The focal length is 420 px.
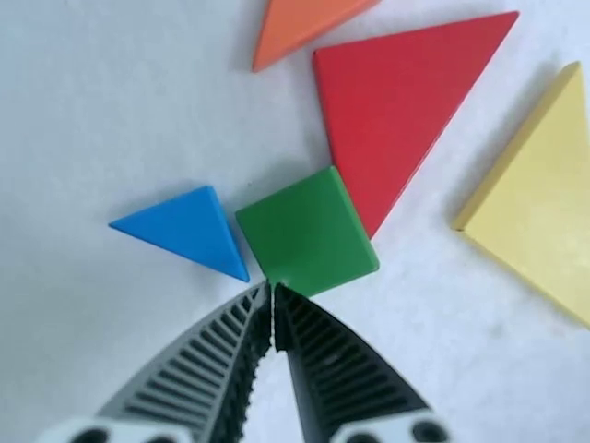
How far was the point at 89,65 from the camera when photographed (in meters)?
0.127

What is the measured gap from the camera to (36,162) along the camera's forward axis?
130 mm

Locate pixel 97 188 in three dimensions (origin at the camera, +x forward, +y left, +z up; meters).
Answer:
(0.132, 0.059, 0.009)

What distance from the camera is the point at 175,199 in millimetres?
127

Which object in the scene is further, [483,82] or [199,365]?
[483,82]

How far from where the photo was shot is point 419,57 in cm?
12.7

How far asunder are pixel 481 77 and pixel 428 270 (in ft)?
0.212

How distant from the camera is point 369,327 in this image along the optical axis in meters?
0.143

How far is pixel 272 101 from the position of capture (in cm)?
13.1

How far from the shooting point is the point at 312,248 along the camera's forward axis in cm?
12.6

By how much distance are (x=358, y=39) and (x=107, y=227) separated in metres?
0.098

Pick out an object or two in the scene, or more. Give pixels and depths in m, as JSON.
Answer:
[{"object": "green square", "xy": [309, 231], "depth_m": 0.126}, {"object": "light blue triangle", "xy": [184, 231], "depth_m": 0.128}, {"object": "yellow triangle", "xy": [539, 217], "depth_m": 0.133}, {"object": "red triangle", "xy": [396, 101], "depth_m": 0.128}]

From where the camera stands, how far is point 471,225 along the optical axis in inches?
5.18

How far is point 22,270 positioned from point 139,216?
4.4 cm

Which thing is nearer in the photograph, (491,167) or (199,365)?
(199,365)

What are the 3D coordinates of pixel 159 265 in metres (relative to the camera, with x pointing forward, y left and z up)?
(0.136, 0.041, -0.016)

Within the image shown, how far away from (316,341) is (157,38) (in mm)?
99
